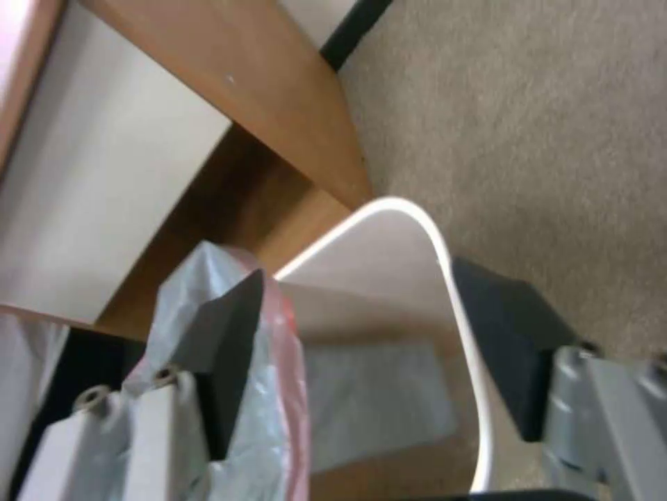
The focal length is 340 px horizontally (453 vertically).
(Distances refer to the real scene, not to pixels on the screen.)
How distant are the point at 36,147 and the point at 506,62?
567 mm

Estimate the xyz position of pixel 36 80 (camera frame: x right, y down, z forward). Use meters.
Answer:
(-0.250, -0.108, 0.281)

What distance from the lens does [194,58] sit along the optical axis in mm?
326

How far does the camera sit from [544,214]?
407 millimetres

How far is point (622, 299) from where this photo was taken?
0.345 meters

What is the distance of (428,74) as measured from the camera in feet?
1.849

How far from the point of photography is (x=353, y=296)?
29.3cm

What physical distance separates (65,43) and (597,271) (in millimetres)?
530

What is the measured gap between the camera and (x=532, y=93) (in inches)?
17.59

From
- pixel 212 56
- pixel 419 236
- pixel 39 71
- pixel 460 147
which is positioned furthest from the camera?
pixel 460 147

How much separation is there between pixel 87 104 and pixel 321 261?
0.825ft

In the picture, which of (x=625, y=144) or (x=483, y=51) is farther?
(x=483, y=51)

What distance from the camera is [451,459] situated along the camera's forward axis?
16.57 inches

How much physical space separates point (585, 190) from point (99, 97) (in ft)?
1.679

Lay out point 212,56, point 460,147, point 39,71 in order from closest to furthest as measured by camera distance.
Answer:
point 39,71 < point 212,56 < point 460,147

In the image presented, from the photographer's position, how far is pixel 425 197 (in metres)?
0.517

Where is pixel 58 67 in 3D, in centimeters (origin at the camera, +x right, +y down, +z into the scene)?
(-23.2, -11.6, 28.1)

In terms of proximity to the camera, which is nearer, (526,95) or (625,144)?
(625,144)

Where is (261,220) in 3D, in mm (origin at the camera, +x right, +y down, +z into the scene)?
(-139, -46, 649)

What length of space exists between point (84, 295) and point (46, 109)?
23.4cm

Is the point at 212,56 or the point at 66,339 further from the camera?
the point at 66,339

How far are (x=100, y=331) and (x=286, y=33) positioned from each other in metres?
0.472

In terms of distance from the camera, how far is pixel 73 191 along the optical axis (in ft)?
1.177
